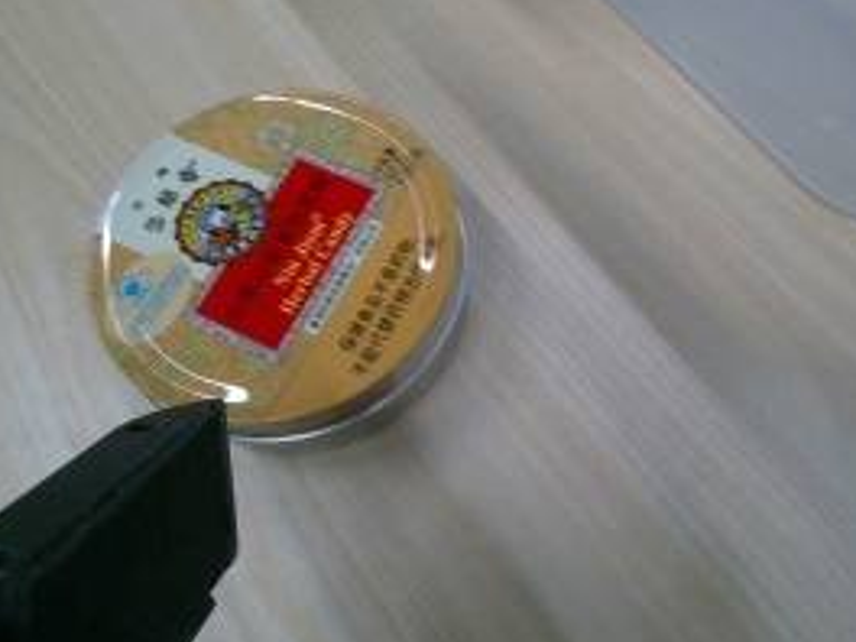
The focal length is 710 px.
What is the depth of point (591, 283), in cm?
15.0
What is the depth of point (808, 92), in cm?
16.2
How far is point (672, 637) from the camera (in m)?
0.13
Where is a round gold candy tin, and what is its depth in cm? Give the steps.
Location: (277, 264)
Edges: (93, 287), (461, 250)
Size in the image = sqrt((461 - 93)^2 + (287 - 250)^2) = 370 px
Physical size: about 6.8 cm
Distance = focal length * physical size / size in the image = 710 * 6.8 / 370 = 13.0 cm
